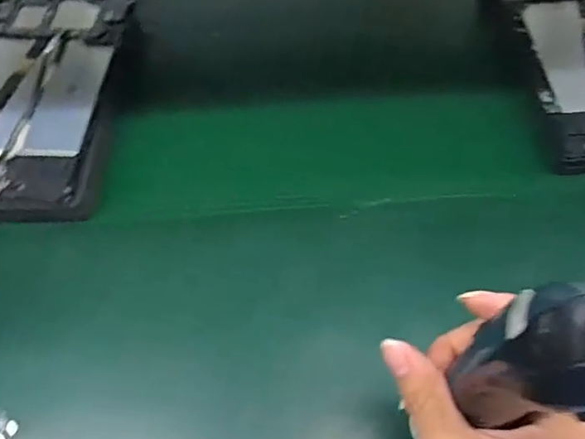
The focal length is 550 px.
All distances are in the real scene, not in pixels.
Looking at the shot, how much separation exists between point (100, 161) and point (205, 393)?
0.709 ft

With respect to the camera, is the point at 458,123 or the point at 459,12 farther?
the point at 459,12

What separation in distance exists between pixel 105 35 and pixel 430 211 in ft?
1.108

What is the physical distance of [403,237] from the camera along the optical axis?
46.8 centimetres

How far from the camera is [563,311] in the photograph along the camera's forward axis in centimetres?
15.4

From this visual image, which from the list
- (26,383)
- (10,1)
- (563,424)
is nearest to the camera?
(563,424)

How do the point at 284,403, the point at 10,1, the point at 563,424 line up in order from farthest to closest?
the point at 10,1
the point at 284,403
the point at 563,424

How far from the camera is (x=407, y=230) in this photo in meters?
0.466

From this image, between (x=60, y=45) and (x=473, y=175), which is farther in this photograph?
(x=60, y=45)

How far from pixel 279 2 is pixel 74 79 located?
0.264m

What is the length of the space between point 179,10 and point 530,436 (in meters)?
0.567

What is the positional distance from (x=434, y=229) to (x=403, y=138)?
0.093 metres

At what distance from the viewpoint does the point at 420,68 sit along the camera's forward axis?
0.606 meters

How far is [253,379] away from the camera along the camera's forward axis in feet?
1.575

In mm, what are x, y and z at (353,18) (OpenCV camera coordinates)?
(71, -230, 635)

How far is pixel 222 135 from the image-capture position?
51.1 centimetres

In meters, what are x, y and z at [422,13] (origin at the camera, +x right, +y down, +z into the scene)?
(0.144, -0.225, 0.605)

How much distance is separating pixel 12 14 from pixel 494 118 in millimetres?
457

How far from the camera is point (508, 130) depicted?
0.450m

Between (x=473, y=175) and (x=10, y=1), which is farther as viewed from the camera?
(x=10, y=1)

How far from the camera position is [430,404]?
0.228 metres

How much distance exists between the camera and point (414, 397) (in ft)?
0.762

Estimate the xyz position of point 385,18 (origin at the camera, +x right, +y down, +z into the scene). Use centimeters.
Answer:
(10.6, -22.5, 62.1)
